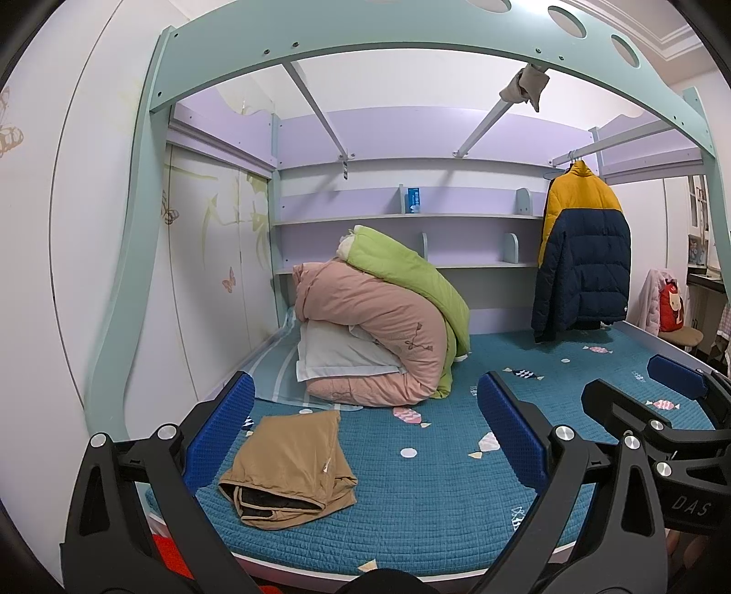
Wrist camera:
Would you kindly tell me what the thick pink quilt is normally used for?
Keeping warm while sleeping.
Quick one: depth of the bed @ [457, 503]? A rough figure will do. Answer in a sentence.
The camera is 0.46 m from the bed @ [457, 503].
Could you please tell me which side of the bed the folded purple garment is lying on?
The left, but it's tan, not purple.
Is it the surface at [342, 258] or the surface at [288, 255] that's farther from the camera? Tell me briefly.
The surface at [288, 255], by depth.
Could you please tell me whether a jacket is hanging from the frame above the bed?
Yes, a jacket is hanging from the frame on the right.
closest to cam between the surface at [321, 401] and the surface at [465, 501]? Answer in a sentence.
The surface at [465, 501] is nearer the lens.
